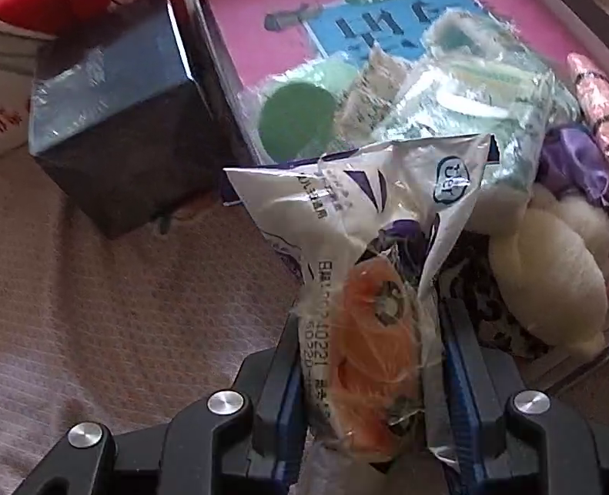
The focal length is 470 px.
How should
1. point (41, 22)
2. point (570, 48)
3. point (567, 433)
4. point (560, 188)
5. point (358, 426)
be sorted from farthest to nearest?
point (570, 48) → point (41, 22) → point (560, 188) → point (358, 426) → point (567, 433)

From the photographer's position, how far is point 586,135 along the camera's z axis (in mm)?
168

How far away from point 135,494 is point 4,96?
0.220 meters

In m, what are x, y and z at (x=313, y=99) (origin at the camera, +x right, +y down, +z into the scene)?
(0.003, -0.058, 0.180)

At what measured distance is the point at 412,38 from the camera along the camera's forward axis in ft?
0.808

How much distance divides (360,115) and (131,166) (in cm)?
9.8

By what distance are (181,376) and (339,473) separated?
111 millimetres

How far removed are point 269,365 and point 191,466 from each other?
33 mm

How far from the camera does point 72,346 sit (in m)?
0.184

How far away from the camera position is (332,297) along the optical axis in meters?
0.091

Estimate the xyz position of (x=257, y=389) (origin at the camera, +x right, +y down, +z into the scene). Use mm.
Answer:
(-10, 28, 91)

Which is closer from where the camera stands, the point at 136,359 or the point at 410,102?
the point at 410,102

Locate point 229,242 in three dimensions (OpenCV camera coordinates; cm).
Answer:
(-3.4, -0.2, 21.4)

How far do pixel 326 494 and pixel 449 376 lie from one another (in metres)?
0.036

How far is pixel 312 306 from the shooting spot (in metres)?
0.094

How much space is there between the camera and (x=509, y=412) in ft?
0.248

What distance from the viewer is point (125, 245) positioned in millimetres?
219

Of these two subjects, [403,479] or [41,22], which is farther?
[41,22]

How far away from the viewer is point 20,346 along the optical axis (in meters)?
0.190

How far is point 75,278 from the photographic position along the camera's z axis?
0.673 ft

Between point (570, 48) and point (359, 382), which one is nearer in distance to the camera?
point (359, 382)

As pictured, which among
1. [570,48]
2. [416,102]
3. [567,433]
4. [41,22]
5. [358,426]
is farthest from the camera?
[570,48]

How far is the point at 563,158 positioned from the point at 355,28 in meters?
0.145
